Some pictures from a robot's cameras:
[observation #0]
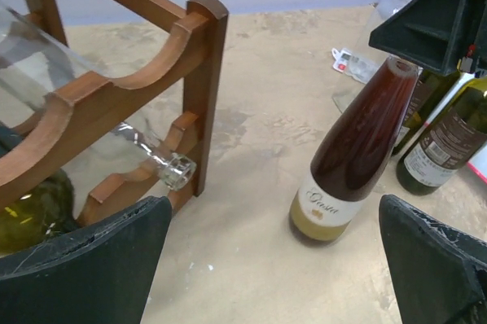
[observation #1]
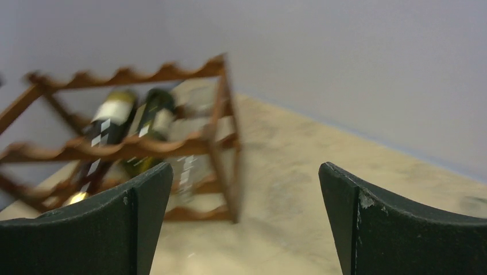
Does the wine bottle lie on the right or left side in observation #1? Left.
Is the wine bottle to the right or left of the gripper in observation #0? Right.
